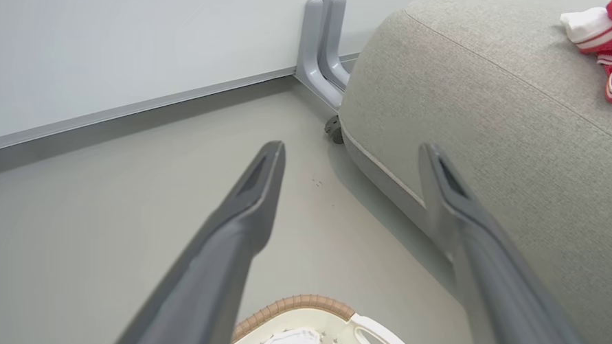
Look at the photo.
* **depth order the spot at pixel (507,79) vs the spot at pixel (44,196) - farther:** the spot at pixel (44,196)
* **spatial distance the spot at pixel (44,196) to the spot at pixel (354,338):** 478 millimeters
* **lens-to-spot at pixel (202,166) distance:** 605 millimeters
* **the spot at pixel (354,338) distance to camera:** 335 millimeters
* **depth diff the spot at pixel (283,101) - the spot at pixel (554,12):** 331 millimeters
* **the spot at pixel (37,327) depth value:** 414 millimeters
